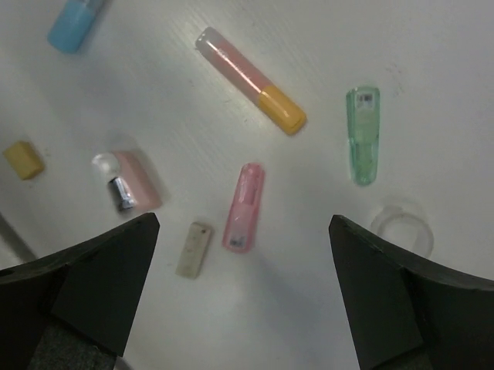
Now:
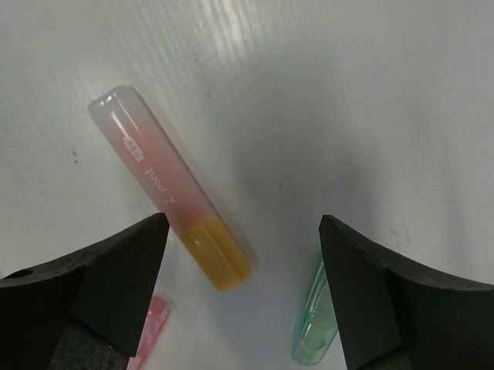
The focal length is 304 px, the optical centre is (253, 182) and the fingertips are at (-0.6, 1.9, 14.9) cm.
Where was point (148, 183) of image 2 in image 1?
[233, 70]
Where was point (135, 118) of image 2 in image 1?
[219, 40]
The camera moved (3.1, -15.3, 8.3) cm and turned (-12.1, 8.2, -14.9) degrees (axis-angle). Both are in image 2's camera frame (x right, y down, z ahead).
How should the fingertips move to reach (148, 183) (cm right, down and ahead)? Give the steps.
In image 1: (233, 70)
Lens distortion: small
Corrected for the turn = (233, 70) rotated by (12.1, -8.2, 14.9) degrees = (227, -20)
Parallax in y = -20 - 183 = -203 px
Pixels from centre = -20 - 182 = -202 px
Depth = (focal length * move down - pixels from centre * move ahead) / parallax = (304 * (-15.3) - (-202) * 8.3) / (-203) = (-4651.2 - (-1676.6)) / (-203) = -2974.6 / (-203) = 14.7 cm
Right of the camera = (x - centre x) * depth / focal length = (148 - 253) * 14.7 / 304 = -5.1 cm
Down from the camera = (y - centre y) * depth / focal length = (183 - 182) * 14.7 / 304 = 0.0 cm
From the fingertips = (right, down, depth) - fingertips = (-5.1, 0.0, 14.7) - (-0.6, 1.9, 14.9) = (-4.5, -1.9, -0.2) cm
Between the fingers? maybe
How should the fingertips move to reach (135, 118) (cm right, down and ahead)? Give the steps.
In image 1: (219, 40)
Lens distortion: small
Corrected for the turn = (219, 40) rotated by (12.1, -8.2, 14.9) degrees = (220, -63)
Parallax in y = -63 - 118 = -181 px
Pixels from centre = -63 - 182 = -245 px
Depth = (focal length * move down - pixels from centre * move ahead) / parallax = (304 * (-15.3) - (-245) * 8.3) / (-181) = (-4651.2 - (-2033.5)) / (-181) = -2617.7 / (-181) = 14.5 cm
Right of the camera = (x - centre x) * depth / focal length = (135 - 253) * 14.5 / 304 = -5.6 cm
Down from the camera = (y - centre y) * depth / focal length = (118 - 182) * 14.5 / 304 = -3.1 cm
From the fingertips = (right, down, depth) - fingertips = (-5.6, -3.1, 14.5) - (-0.6, 1.9, 14.9) = (-5.0, -5.0, -0.4) cm
Between the fingers? no
